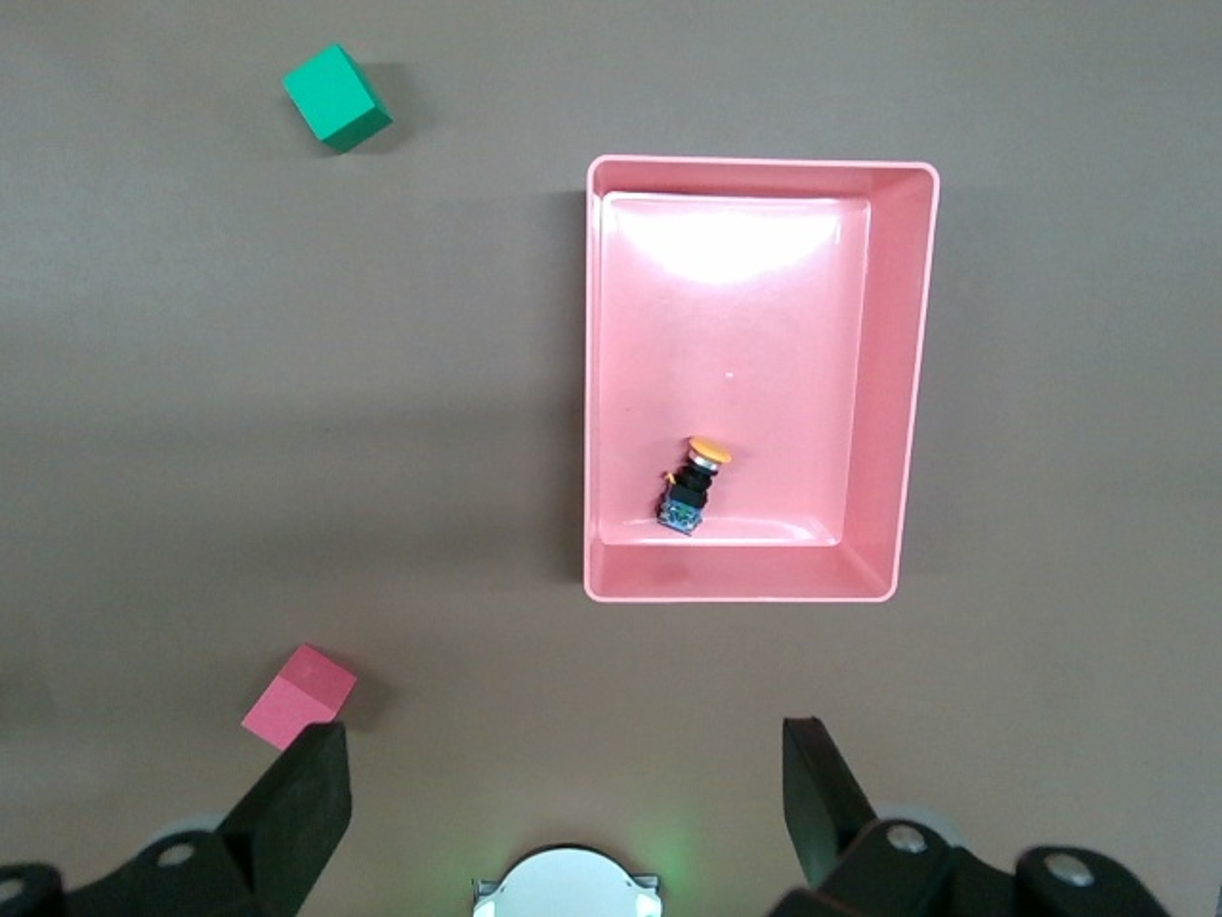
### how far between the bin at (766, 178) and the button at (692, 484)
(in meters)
0.245

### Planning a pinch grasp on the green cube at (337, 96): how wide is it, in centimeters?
5.4

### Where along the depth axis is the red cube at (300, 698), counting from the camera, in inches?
24.6

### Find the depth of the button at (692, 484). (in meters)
0.620

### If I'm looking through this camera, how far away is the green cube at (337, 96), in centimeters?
52.1

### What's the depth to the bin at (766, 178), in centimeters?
54.1

